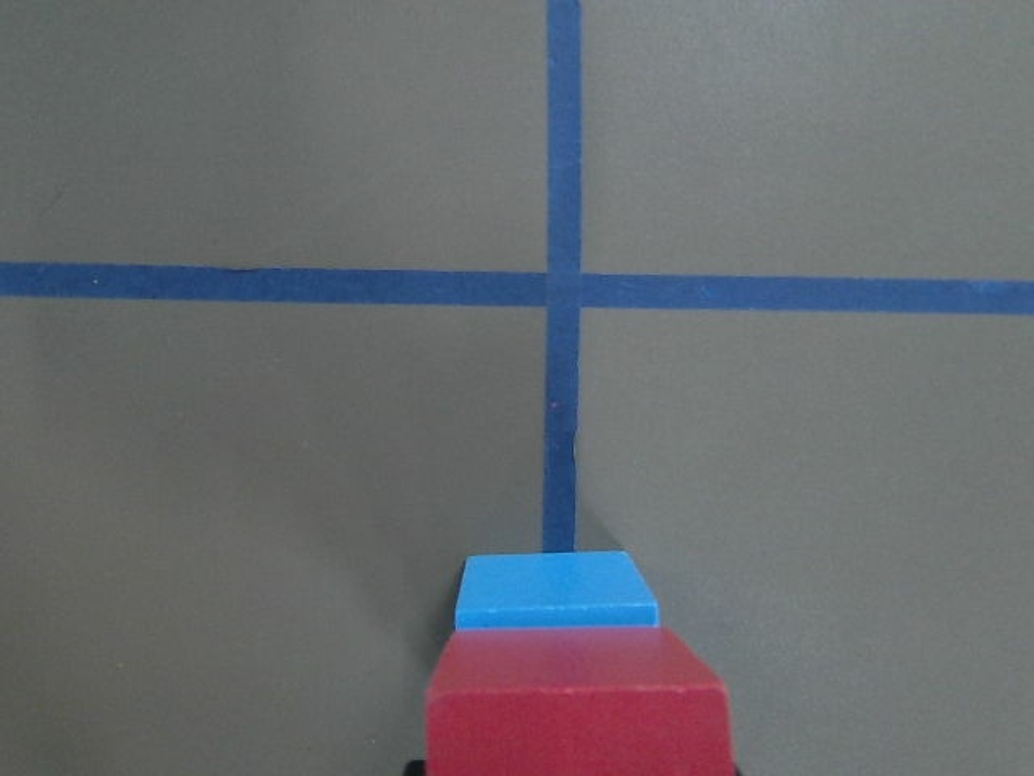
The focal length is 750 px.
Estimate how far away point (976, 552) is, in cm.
22.5
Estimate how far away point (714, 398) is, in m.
0.222
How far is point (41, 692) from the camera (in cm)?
22.4
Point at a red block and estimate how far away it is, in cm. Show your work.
Location: (558, 702)
Edge pixels: (427, 701), (727, 701)
Apparent size = 727 − 427 = 300 px
Real size ≈ 5.1 cm
Distance = focal length × real size ÷ apparent size = 750 × 5.1 ÷ 300 = 12.7 cm
